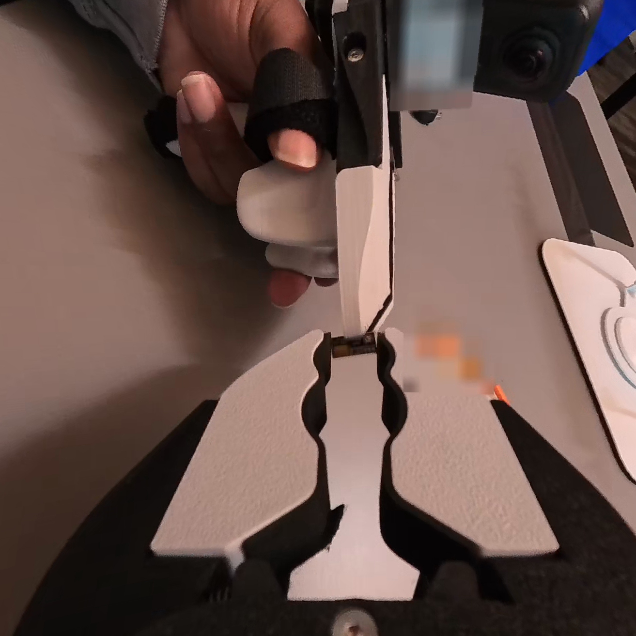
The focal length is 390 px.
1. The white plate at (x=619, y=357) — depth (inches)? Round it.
12 in
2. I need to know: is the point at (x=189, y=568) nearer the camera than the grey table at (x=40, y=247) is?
yes
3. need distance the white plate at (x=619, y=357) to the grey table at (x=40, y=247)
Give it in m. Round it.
0.40 m
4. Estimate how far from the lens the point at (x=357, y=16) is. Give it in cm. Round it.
14 cm
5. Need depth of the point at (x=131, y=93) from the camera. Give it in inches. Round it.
9 in
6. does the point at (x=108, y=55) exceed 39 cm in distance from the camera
no
